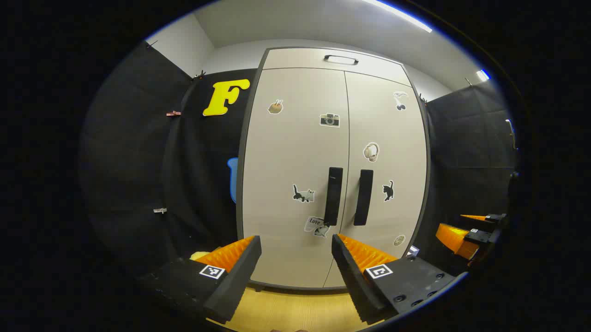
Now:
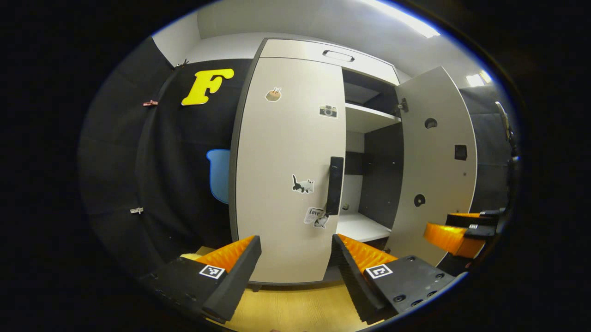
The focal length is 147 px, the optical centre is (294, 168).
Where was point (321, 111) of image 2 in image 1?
[322, 121]
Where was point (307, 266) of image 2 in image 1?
[308, 271]
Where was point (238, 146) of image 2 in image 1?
[244, 156]
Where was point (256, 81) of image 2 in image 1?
[260, 94]
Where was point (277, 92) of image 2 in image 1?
[279, 105]
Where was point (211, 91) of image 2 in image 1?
[230, 102]
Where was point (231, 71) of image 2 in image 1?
[246, 81]
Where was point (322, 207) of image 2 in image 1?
[321, 216]
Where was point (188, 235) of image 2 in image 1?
[208, 236]
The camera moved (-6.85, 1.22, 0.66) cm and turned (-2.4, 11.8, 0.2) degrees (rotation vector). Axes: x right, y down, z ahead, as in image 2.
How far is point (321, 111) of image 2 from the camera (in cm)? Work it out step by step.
Match in image 1: (322, 121)
Lens distortion: too large to triangulate
Depth ≈ 33.6 cm
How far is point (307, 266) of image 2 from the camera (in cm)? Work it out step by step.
Match in image 1: (308, 271)
Lens distortion: too large to triangulate
Depth ≈ 35.0 cm
